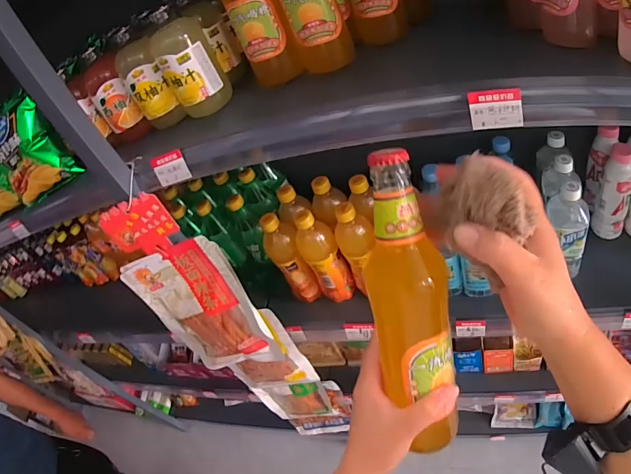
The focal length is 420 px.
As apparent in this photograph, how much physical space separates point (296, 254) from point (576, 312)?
1.671 ft

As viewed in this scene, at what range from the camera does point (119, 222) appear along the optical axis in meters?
0.530

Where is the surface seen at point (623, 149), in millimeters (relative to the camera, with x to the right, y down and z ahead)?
(463, -159, 518)

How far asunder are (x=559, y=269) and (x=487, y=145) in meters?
0.483

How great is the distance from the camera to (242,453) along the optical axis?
1.469 m

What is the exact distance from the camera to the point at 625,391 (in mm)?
249

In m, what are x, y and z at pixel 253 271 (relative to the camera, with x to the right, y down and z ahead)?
(-0.134, 0.073, 0.903)

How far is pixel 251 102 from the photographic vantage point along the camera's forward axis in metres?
0.525

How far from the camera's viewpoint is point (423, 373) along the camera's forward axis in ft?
1.002

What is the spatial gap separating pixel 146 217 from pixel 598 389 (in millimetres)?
539

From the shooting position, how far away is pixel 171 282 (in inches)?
24.24

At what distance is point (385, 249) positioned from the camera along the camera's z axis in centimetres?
29.9

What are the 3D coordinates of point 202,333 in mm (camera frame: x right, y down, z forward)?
(-185, 150, 655)

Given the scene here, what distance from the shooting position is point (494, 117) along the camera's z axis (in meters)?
0.367

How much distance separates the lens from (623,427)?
9.48 inches
